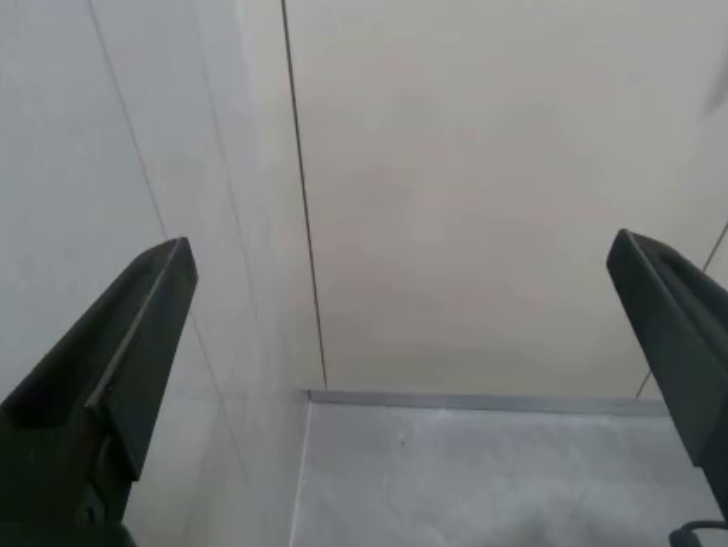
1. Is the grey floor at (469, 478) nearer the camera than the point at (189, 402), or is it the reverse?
That's the point at (189, 402).
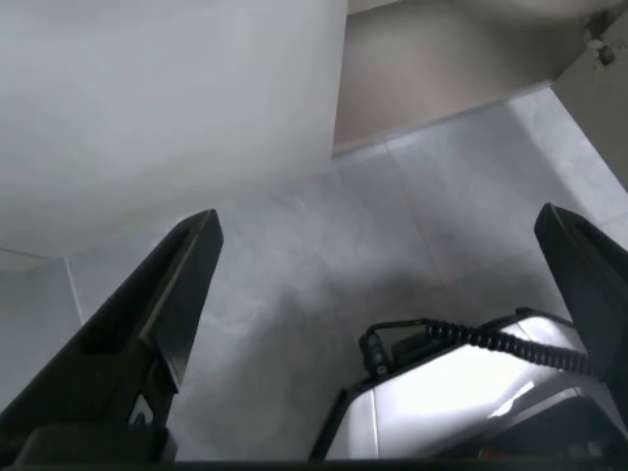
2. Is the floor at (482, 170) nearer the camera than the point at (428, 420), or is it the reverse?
That's the point at (428, 420).
